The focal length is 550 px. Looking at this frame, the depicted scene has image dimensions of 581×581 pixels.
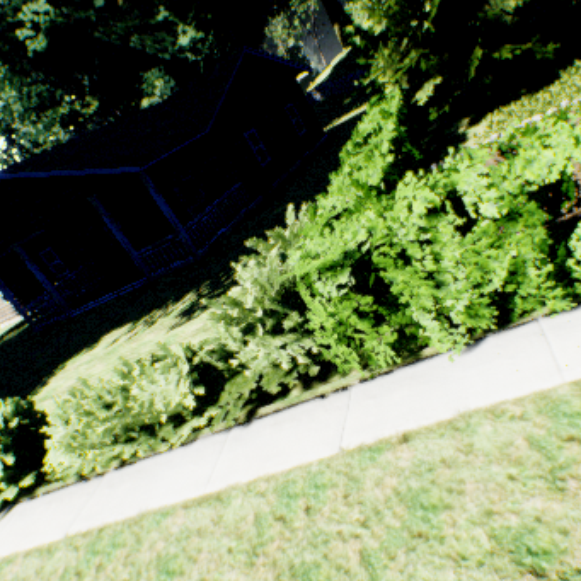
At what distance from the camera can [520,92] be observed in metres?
15.4

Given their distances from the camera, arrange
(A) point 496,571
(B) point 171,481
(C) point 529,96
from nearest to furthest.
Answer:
1. (A) point 496,571
2. (B) point 171,481
3. (C) point 529,96

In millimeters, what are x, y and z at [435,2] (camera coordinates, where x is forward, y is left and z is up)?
(13234, -3524, 6884)

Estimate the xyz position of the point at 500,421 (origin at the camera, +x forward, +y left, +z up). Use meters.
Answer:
(4.59, -1.83, -1.15)

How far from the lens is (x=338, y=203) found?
7.73 meters

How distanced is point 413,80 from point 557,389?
12658 mm

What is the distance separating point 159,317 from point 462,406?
445 inches

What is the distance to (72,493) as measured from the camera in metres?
8.02

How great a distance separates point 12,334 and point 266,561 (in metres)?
27.7

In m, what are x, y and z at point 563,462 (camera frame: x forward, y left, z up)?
(3.88, -2.03, -1.29)

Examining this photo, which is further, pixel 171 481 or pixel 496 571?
pixel 171 481

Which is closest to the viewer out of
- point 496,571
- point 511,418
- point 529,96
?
point 496,571

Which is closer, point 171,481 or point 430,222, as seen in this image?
point 430,222

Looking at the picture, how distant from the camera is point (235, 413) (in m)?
7.01

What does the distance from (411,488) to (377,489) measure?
34 centimetres

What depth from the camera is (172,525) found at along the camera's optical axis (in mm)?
5905

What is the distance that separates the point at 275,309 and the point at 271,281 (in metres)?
1.09

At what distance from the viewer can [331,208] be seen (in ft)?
25.5

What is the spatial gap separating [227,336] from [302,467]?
2.32 m

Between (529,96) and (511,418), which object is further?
(529,96)

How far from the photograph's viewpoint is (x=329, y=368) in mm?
7329

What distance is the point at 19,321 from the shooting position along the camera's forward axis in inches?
1281

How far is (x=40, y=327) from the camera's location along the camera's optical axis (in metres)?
24.4
